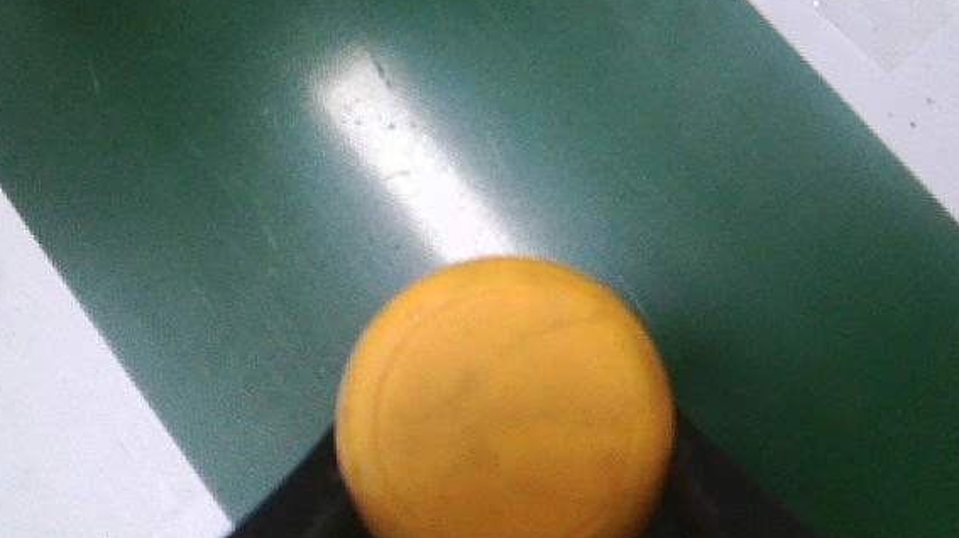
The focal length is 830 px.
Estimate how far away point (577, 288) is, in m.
0.10
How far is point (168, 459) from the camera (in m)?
0.24
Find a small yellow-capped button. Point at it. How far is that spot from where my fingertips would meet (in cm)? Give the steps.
Where the fingertips would meet: at (518, 456), depth: about 11.7 cm
Small yellow-capped button: at (508, 417), depth: about 8.6 cm
Ahead = object depth - fingertip depth = 8.6 - 11.7 = -3.1 cm
Right of the fingertips: about -0.2 cm
Down from the fingertips: about -1.2 cm
Straight-line distance = sqrt(ahead^2 + right^2 + down^2) = sqrt((-3.1)^2 + (-0.2)^2 + (-1.2)^2) = 3.3 cm
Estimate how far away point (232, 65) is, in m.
0.18
